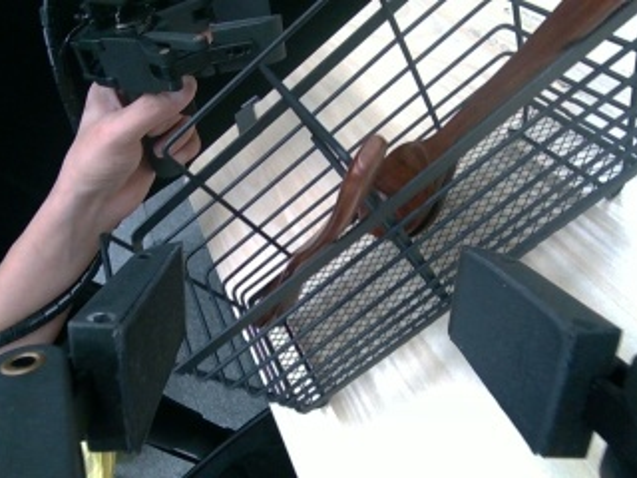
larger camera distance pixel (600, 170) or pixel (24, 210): Pixel (24, 210).
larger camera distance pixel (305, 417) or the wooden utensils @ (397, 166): Pixel (305, 417).
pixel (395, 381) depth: 245 millimetres.
